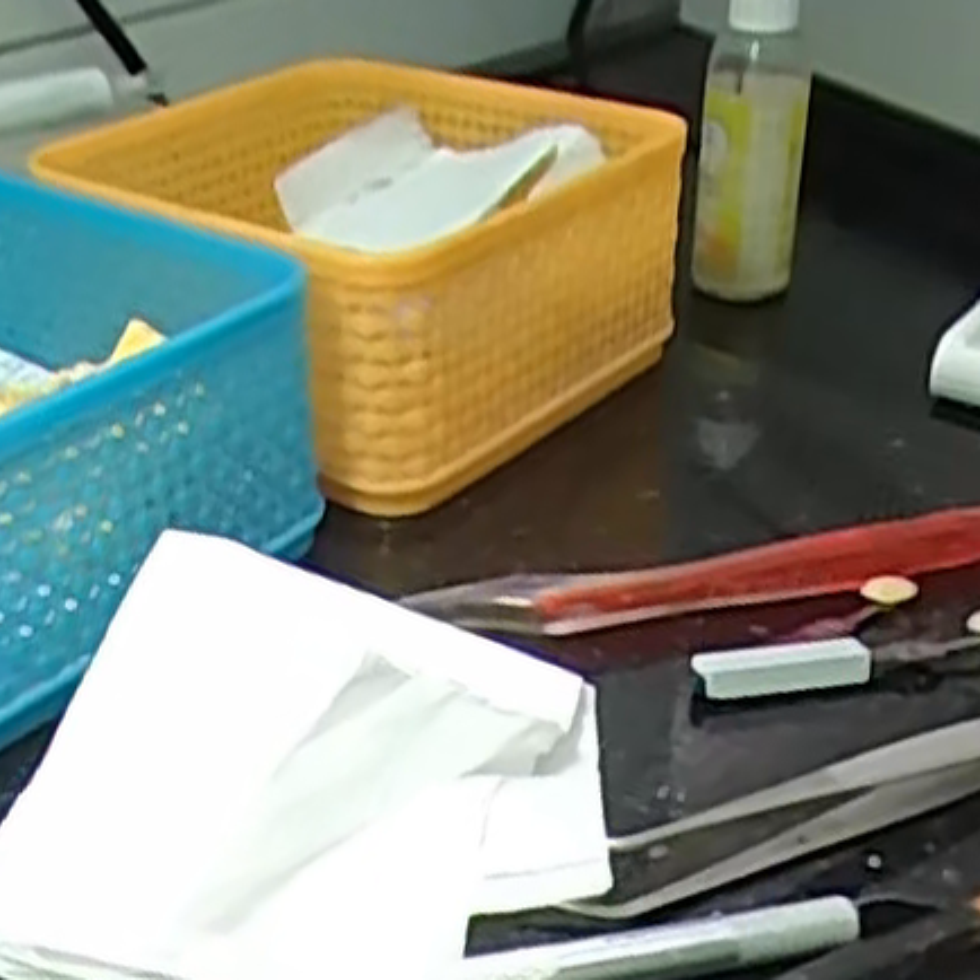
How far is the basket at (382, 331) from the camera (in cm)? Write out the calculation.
Opposite edges: (27, 168), (681, 168)
Actual size ≈ 16.8 cm
Size in pixels = 681 − 27 = 654 px
Focal length ≈ 1530 px
Depth = focal length × actual size / size in pixels = 1530 × 16.8 / 654 = 39.3 cm
